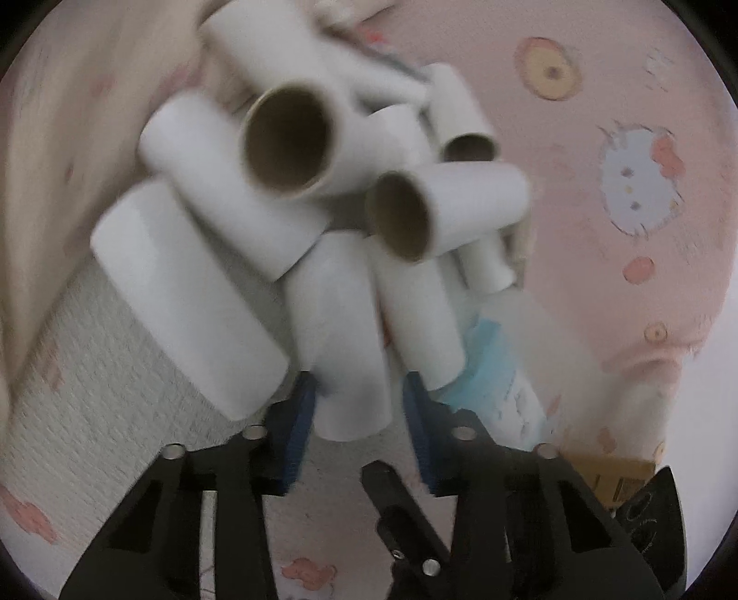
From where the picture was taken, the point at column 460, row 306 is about 22.3 centimetres away.
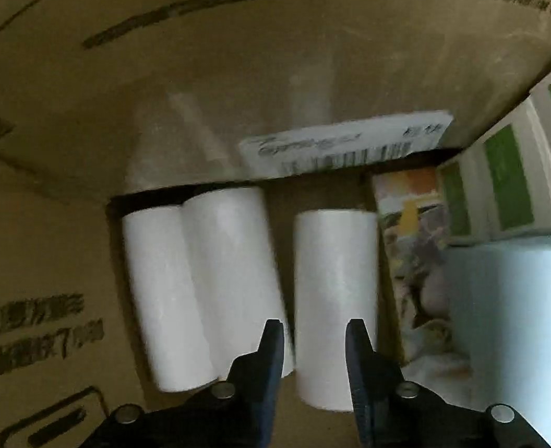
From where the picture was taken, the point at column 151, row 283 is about 15.7 centimetres away.
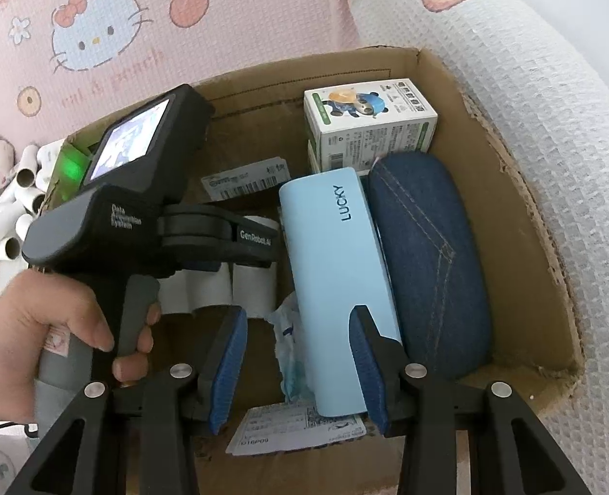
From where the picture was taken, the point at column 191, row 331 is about 25.8 centimetres away.
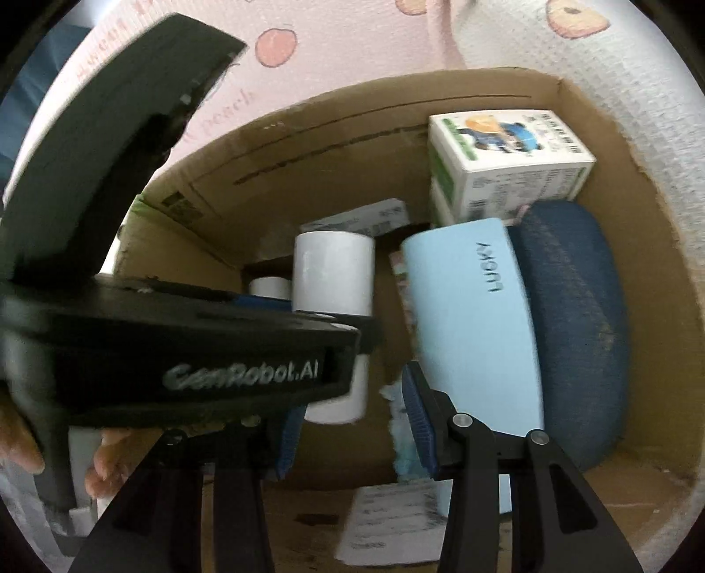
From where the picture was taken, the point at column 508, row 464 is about 5.6 centimetres away.
